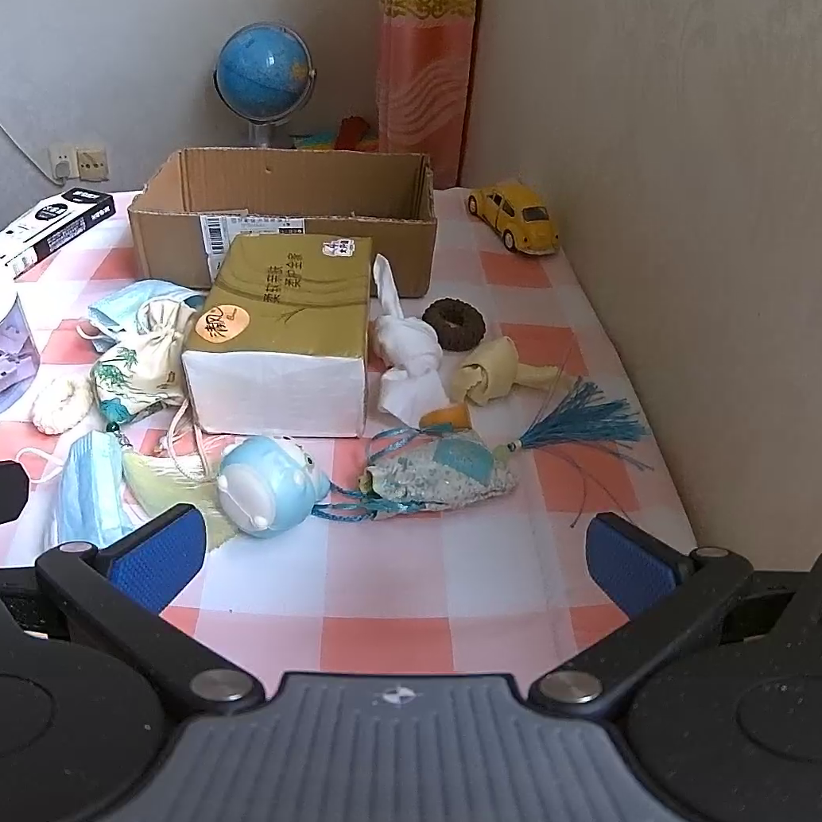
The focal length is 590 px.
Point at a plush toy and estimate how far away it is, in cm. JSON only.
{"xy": [269, 482], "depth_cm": 24.8}
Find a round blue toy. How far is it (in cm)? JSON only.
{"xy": [265, 73], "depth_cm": 103.6}
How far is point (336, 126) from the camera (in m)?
1.310
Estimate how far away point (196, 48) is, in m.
1.151
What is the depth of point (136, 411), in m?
0.307
